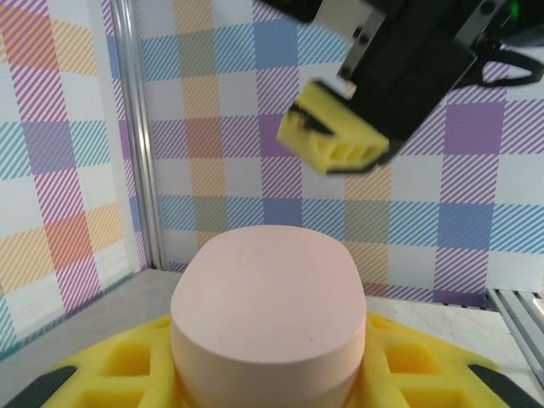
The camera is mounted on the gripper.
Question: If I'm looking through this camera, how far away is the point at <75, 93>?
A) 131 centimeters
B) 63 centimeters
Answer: B

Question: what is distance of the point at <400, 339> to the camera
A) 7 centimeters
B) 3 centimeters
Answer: A

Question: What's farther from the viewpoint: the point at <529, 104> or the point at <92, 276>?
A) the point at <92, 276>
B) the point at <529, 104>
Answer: A

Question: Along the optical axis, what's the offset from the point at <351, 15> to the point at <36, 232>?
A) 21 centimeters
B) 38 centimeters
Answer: B

